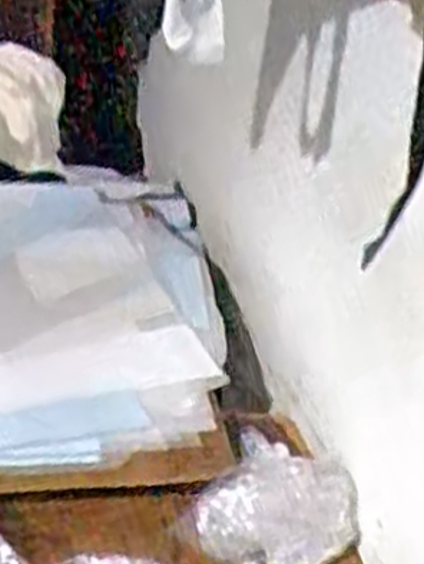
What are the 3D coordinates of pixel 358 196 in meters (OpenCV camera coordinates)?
(0.141, -0.080, 1.024)

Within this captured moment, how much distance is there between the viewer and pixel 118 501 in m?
0.897

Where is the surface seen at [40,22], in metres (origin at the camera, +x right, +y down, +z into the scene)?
(-0.220, -0.331, 1.419)

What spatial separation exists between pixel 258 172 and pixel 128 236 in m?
0.220

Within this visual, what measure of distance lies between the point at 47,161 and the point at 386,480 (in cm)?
88.7

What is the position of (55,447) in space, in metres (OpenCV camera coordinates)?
(-0.138, 0.145, 0.915)

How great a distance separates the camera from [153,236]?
1.336 metres

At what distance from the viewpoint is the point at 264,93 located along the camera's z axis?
1.139 meters

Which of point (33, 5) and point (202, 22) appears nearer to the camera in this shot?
point (202, 22)

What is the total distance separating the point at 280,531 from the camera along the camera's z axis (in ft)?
2.804

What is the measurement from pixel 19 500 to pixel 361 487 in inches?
11.33

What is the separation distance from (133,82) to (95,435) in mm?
709

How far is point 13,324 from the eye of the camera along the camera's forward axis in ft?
3.458

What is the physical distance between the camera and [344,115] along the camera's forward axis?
978 millimetres

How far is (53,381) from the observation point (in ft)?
3.267

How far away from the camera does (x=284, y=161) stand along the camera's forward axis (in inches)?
44.11

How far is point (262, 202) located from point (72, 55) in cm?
40.8

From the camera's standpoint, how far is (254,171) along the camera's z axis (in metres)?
1.190

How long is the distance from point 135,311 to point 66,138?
595 millimetres
